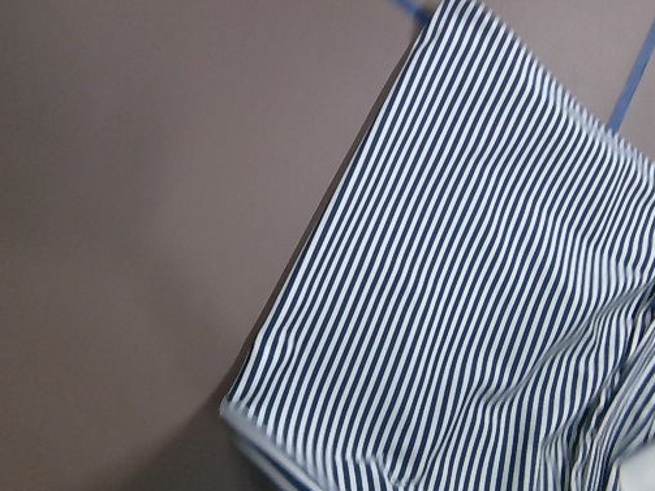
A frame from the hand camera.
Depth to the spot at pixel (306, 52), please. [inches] 14.6
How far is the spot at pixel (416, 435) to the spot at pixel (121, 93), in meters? 0.258
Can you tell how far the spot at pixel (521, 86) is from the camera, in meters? 0.416
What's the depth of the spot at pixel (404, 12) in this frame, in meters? 0.395
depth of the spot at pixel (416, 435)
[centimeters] 35.7
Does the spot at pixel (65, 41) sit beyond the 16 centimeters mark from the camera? Yes
